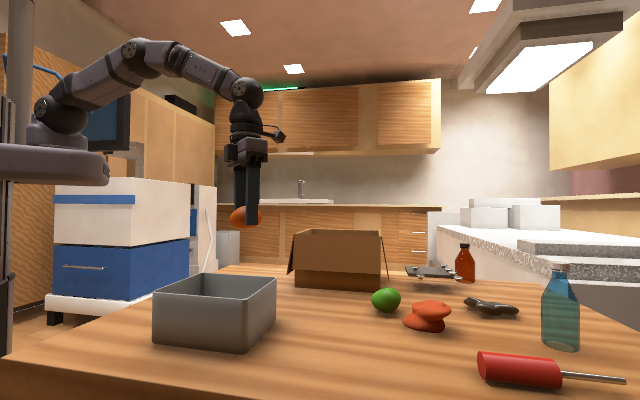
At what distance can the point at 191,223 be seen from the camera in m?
3.516

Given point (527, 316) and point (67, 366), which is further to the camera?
point (527, 316)

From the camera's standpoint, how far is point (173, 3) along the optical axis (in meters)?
2.971

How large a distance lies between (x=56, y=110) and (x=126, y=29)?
3.715 meters

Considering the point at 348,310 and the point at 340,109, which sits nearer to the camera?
the point at 348,310

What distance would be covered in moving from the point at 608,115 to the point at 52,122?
13.714 ft

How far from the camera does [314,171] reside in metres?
5.087

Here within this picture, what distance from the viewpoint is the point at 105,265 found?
208.4cm

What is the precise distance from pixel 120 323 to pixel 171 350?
166 millimetres

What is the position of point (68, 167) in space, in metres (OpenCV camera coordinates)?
(-0.618, -0.080, 0.682)

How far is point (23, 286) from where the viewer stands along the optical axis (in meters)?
2.179

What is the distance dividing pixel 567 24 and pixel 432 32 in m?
2.287

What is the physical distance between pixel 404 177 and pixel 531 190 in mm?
1938

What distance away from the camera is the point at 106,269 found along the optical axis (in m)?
2.081

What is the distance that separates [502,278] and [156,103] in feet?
12.976

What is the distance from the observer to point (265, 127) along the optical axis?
454.6 centimetres

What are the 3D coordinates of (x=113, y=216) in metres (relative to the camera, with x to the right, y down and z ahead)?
(-1.546, 0.123, 2.079)

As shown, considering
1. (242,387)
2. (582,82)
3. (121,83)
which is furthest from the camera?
(582,82)

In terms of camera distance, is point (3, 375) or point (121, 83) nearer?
point (3, 375)

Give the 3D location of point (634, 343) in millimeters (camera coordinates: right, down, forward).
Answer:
(501, 229, 443)

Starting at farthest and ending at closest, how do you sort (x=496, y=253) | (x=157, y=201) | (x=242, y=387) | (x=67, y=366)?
(x=157, y=201)
(x=496, y=253)
(x=67, y=366)
(x=242, y=387)

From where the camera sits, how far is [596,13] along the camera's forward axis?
4.655ft

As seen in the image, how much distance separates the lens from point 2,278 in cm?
71.4
